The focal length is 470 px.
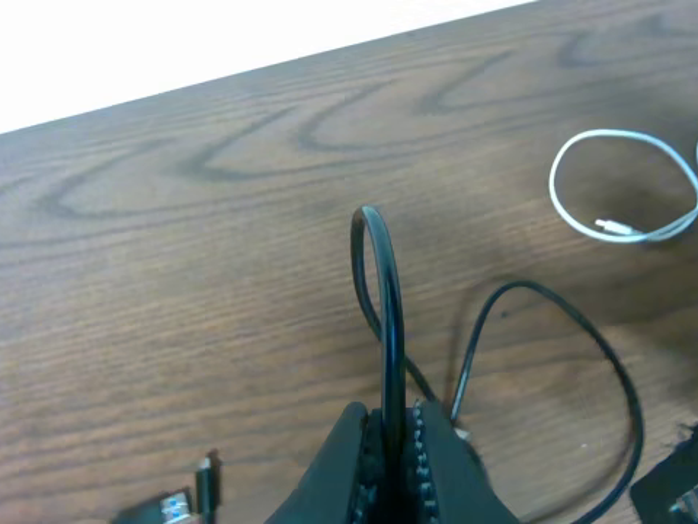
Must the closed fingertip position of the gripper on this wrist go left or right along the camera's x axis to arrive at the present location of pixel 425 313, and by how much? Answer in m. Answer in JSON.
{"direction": "right", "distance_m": 0.041}

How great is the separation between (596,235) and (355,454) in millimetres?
295

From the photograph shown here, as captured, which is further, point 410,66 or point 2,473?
point 410,66

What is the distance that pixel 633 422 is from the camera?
0.249 metres

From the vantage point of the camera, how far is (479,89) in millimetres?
396

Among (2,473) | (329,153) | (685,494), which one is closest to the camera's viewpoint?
(685,494)

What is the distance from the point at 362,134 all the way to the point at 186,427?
0.813 ft

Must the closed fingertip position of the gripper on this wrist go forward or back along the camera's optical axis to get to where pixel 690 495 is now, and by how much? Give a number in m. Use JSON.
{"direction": "forward", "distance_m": 0.043}

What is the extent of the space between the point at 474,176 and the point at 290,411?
211mm

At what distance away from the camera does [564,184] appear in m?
0.336

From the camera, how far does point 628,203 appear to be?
0.320 metres

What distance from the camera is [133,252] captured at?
13.96 inches

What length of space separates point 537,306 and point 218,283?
212mm

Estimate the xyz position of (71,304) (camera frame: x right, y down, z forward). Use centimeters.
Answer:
(-18.7, 2.9, 33.9)

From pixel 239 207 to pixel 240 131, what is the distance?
80 mm

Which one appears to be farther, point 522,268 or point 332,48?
point 332,48

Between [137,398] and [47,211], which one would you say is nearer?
[137,398]

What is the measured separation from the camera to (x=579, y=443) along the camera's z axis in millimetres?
248

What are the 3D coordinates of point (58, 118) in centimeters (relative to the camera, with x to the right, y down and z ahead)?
(-25.6, -12.7, 44.2)

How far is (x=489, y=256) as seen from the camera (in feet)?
1.030

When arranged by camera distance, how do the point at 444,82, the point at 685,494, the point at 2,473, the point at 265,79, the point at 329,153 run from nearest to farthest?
the point at 685,494 → the point at 2,473 → the point at 329,153 → the point at 444,82 → the point at 265,79

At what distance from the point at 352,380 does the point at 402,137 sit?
0.200 meters

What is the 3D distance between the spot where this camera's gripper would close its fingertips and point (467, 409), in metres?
0.188

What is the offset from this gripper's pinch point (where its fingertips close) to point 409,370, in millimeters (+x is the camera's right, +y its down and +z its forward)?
(28, 31, 187)

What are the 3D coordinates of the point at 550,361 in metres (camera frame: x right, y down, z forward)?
(0.121, 0.060, 0.273)

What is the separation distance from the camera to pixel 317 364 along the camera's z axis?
293 mm

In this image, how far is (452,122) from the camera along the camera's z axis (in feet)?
1.247
